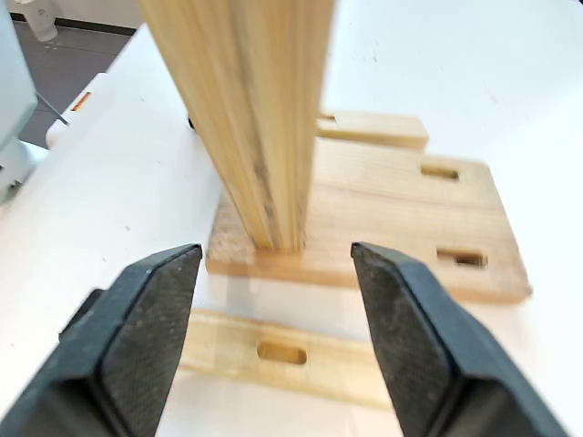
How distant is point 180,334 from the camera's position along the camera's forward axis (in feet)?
0.279

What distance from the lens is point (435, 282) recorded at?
66 mm

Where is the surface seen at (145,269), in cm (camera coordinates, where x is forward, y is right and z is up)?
(7.2, -3.7, -0.9)

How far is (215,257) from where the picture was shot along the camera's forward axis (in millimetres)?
163

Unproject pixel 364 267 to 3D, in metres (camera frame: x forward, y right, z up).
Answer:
(0.090, 0.025, -0.011)

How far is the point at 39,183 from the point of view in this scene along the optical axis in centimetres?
23.8

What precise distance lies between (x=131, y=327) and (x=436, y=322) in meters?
0.064

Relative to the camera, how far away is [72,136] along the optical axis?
266mm

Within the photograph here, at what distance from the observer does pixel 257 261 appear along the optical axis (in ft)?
0.532

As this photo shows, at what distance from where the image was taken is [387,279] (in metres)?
0.073

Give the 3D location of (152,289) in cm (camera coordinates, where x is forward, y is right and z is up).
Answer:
(6.9, -3.3, -1.4)

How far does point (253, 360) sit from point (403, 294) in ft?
0.326

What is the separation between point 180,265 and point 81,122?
28.4 cm

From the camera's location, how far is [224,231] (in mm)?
171

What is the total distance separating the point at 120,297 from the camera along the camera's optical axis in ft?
0.207
